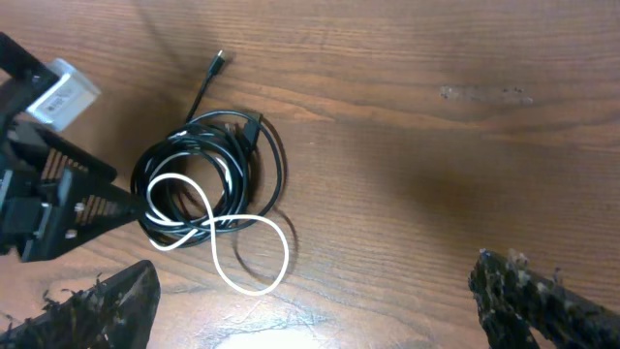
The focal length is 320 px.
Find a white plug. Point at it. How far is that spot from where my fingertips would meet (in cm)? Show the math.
Where the fingertips would meet: at (306, 288), depth ≈ 9.5 cm
White plug: at (74, 92), depth ≈ 21.5 cm
Forward = object depth − fingertip depth = 21.5 − 9.5 = 12.0 cm
Right of the fingertips ≈ -16.1 cm
Down from the fingertips ≈ -9.1 cm
Distance = √(forward² + right² + down²) = √(12.0² + (-16.1)² + (-9.1)²) = 22.0 cm
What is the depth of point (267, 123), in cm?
32.6
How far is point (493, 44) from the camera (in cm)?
31.0
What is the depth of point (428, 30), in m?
0.327
